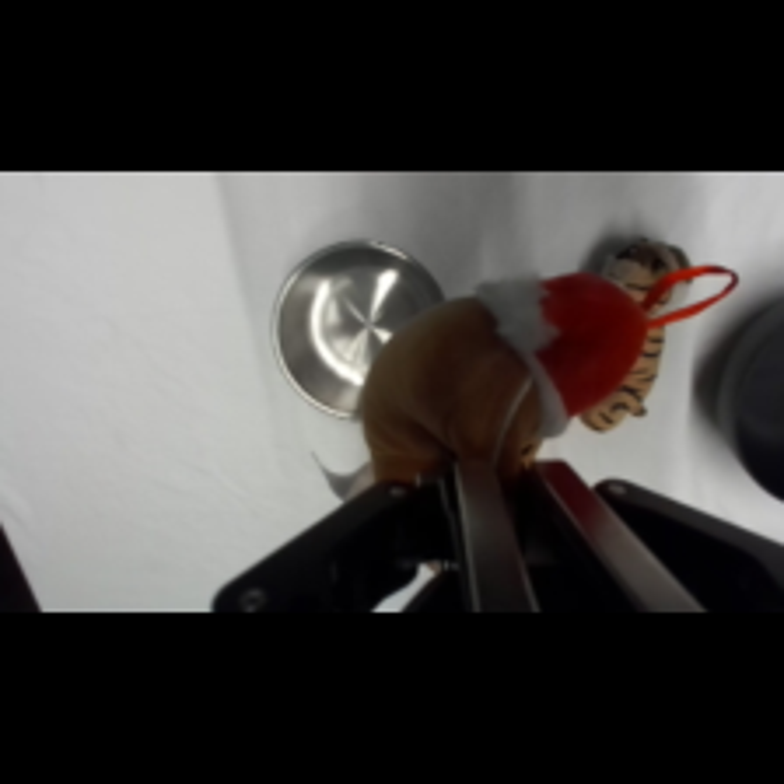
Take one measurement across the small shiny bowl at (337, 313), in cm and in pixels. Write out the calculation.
Actual size ≈ 13.6 cm
Opposite edges: (295, 382), (395, 251)
Size in the image = √((395 − 295)² + (382 − 251)²) = 165 px
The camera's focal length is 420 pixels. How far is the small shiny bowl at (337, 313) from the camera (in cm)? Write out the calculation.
Distance = focal length × actual size ÷ size in the image = 420 × 13.6 ÷ 165 = 34.6 cm
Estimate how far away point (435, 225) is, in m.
0.329
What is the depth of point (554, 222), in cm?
32.1
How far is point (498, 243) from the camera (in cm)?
32.9
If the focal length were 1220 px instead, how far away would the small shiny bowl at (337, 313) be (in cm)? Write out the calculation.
Distance = focal length × actual size ÷ size in the image = 1220 × 13.6 ÷ 165 = 100.6 cm
